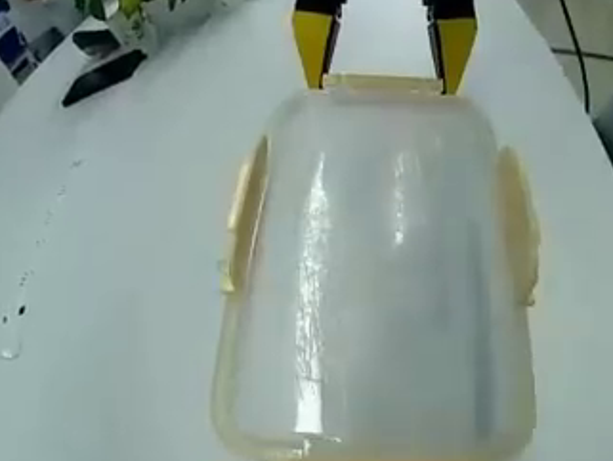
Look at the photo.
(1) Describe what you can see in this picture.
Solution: A translucent plastic container with pale yellow clips sits on a white table in front of a black and yellow gripper, with a dark flat object and some green leaves in the background.
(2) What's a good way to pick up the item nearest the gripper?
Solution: Grip it gently by its rim
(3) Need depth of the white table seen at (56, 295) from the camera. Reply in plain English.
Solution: Maybe 34.9 cm.
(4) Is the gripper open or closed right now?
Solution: The gripper is open, with its two jaws spread apart.
